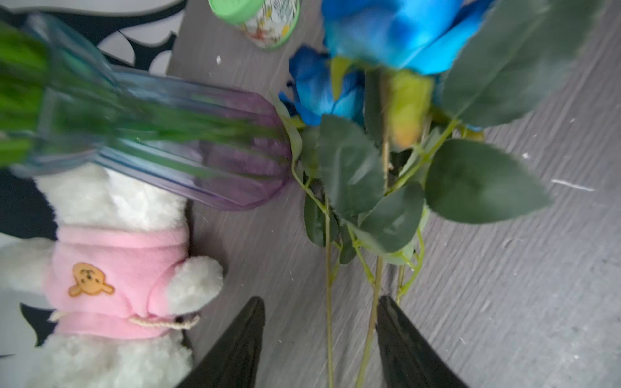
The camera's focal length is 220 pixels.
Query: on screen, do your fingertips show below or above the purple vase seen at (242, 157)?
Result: Below
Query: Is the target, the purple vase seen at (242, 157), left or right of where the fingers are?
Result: Left
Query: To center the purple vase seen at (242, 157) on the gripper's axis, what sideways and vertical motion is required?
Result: 2.0 in to the left; 1.5 in up
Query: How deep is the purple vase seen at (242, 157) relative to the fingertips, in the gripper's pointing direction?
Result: About 3.1 in
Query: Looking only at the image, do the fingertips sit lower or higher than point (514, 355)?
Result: Higher
